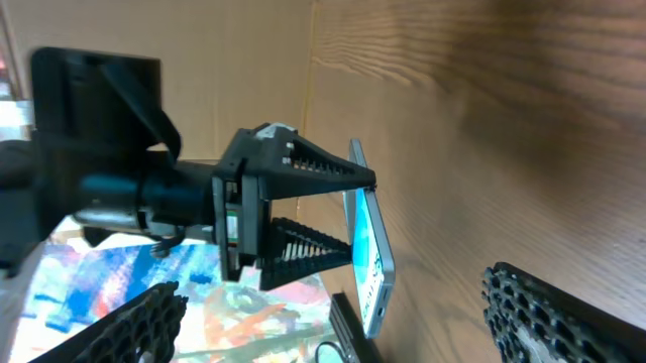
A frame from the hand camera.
Q: Sideways distance, fingertips to the small rectangular smartphone? Tell me briefly.
A: I'd say 30 mm right.
Q: Depth estimate for the small rectangular smartphone, please. Tell me briefly.
A: Somewhere near 187 mm.
